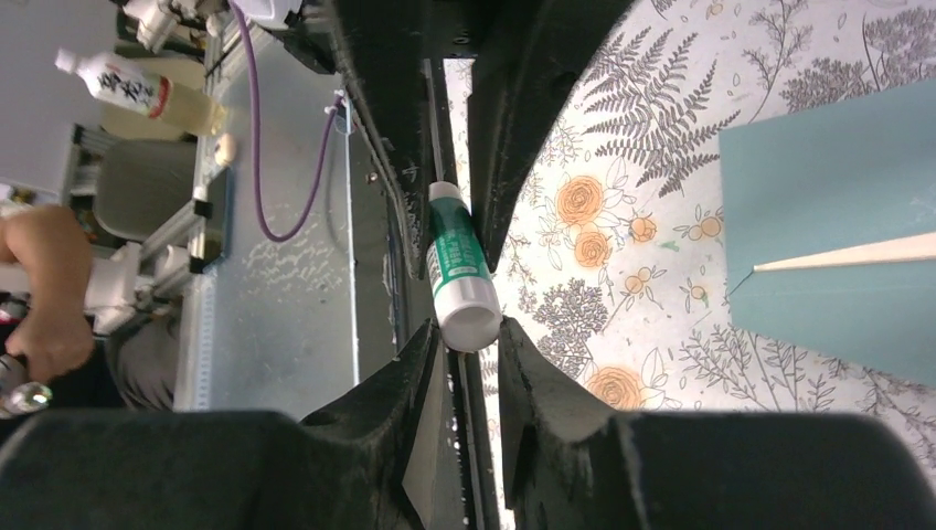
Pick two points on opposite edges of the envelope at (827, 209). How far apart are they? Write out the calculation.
True size ≈ 14.5 cm
Opposite edges: (827, 105), (827, 356)
Size in the image = 356 − 105 = 251 px
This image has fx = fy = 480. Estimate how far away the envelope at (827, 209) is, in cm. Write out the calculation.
Depth = focal length × true size / size in the image = 480 × 14.5 / 251 = 27.7 cm
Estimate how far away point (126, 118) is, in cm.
205.8
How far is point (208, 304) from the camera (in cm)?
74.7
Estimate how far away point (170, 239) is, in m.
0.86
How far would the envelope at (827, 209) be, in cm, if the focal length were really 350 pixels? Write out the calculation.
Depth = focal length × true size / size in the image = 350 × 14.5 / 251 = 20.2 cm
